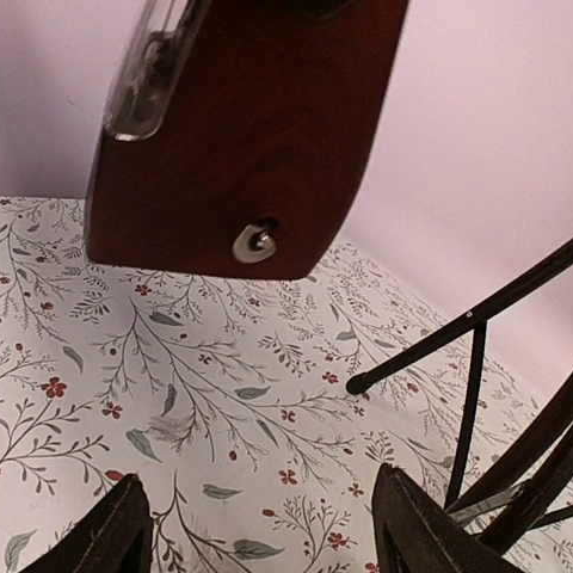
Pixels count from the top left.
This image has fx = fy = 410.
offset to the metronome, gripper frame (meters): 0.001 left, 0.083 up, 0.058 forward
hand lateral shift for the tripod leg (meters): 0.155 right
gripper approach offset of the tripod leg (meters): 0.142
